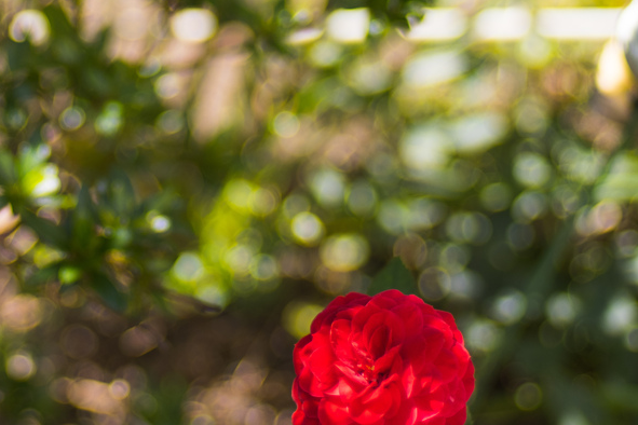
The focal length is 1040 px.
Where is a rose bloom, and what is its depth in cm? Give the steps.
Location: (381, 379)
Endpoints: (297, 402), (467, 354)
Size in the image = sqrt((467 - 297)**2 + (402 - 354)**2) = 177 px
Real size ~ 5.0 cm
Distance = focal length * real size / size in the image = 1040 * 5.0 / 177 = 29.4 cm
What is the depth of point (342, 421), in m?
0.285
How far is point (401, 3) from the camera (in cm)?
43.8
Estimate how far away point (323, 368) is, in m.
0.293
